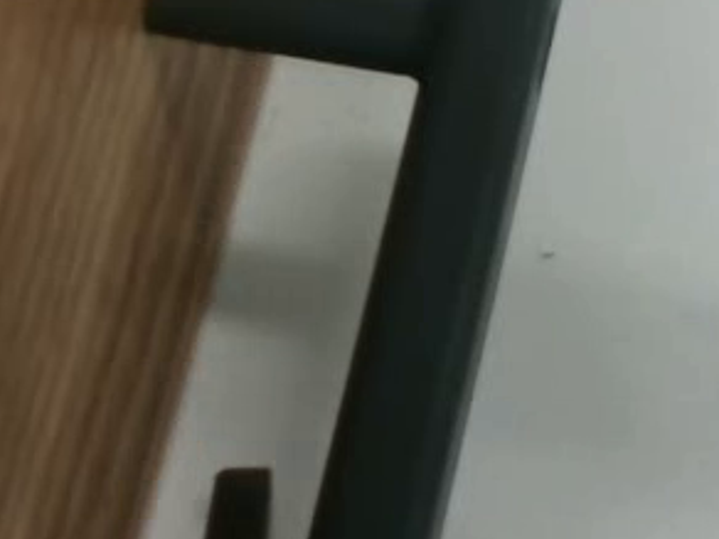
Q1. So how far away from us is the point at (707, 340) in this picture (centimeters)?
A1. Approximately 25.5 cm.

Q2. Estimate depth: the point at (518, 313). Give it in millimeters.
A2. Approximately 262 mm.

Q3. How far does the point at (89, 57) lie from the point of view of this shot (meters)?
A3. Approximately 0.197 m.

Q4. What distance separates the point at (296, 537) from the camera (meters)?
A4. Approximately 0.259 m.

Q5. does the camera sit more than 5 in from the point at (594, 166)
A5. Yep.

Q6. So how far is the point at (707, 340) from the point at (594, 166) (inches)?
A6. Approximately 1.5 in.

